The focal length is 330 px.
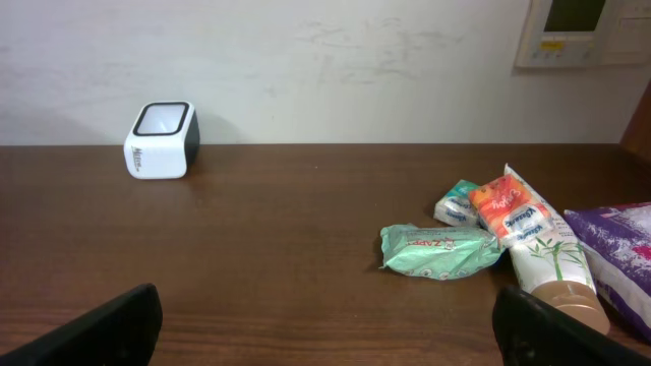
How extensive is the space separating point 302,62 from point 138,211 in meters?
0.347

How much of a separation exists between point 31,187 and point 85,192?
0.317ft

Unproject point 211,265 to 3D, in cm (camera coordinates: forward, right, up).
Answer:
(34.9, -11.8, -8.9)

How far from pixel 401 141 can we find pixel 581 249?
1.243 feet

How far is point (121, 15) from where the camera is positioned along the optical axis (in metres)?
0.524

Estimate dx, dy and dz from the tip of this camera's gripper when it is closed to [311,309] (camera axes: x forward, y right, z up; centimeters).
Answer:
(20.5, -1.0, -8.1)

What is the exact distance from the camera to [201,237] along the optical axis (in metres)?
0.390

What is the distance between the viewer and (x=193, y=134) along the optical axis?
555mm

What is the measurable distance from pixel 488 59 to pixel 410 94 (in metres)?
0.143

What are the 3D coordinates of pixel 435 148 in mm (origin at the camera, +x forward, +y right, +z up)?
(615, 211, 61)

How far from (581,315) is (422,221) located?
193 mm

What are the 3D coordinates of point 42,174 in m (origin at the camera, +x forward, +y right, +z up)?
(0.531, -0.455, 0.012)

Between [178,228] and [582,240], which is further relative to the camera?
[178,228]

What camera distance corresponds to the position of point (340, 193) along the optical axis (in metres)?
0.475

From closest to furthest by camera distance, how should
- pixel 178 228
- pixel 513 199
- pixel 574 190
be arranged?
pixel 513 199, pixel 178 228, pixel 574 190

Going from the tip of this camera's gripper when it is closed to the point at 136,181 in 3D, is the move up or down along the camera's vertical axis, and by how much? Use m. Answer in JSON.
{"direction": "up", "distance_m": 0.035}

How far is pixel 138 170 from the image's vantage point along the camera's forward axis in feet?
1.646

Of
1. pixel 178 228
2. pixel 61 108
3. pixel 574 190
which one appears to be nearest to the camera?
pixel 178 228

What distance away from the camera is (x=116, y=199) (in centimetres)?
46.2

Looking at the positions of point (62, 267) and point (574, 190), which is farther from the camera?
point (574, 190)

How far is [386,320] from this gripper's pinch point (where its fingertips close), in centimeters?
22.0

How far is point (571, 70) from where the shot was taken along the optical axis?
1.899 ft

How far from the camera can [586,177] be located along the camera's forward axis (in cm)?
52.4

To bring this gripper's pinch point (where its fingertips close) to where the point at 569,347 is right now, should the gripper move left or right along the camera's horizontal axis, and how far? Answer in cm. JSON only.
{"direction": "right", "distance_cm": 5.0}

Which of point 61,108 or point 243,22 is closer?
point 243,22

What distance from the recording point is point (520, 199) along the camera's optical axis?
330 millimetres

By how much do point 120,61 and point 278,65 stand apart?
0.270 meters
